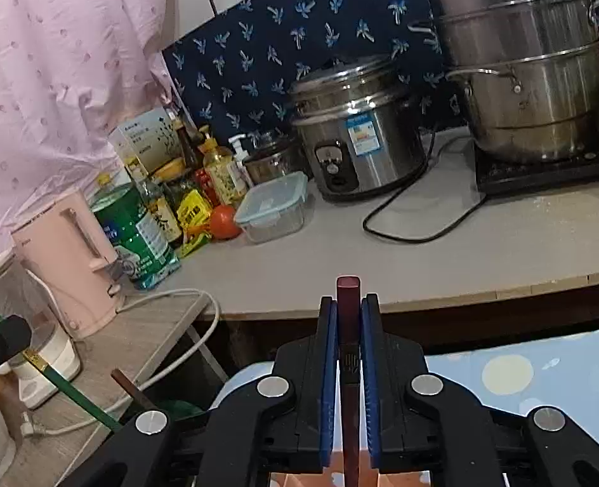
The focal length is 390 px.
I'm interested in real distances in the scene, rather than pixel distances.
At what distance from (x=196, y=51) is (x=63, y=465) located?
1.083 m

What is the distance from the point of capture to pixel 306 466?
0.067 meters

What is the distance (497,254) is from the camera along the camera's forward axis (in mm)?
474

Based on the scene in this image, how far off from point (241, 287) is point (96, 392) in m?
0.307

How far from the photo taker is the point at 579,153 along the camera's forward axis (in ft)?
1.645

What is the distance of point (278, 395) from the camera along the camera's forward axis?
76 mm

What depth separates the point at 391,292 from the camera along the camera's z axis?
0.505 m

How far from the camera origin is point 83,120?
0.896 metres

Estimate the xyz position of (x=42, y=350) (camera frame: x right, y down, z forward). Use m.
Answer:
(-0.445, 0.188, 0.551)

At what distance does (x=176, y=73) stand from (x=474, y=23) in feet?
3.114

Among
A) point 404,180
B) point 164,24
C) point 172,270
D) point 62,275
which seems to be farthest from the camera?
point 164,24

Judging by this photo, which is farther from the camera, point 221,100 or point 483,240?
point 221,100

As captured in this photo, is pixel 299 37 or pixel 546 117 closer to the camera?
pixel 546 117

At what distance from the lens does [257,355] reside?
0.845m

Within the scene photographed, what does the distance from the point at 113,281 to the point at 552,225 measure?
31.03 inches

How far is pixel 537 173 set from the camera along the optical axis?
0.524 metres

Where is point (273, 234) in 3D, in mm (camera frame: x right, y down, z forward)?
(-51, -17, 783)

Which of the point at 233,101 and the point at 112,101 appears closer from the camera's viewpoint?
the point at 112,101

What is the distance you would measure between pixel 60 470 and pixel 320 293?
0.452m

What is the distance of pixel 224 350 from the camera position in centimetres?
76.0

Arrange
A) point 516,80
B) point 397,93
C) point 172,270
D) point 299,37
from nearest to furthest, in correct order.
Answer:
point 516,80
point 397,93
point 172,270
point 299,37

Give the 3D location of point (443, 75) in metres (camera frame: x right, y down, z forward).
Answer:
(0.348, -0.413, 0.856)

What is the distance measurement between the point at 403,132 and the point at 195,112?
2.372 feet
